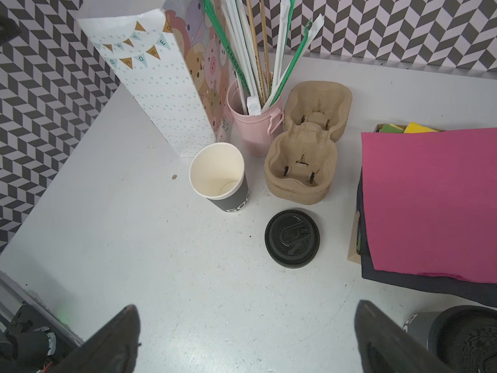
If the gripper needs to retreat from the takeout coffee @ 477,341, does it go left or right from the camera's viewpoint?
left
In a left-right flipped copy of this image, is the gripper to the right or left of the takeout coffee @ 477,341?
right
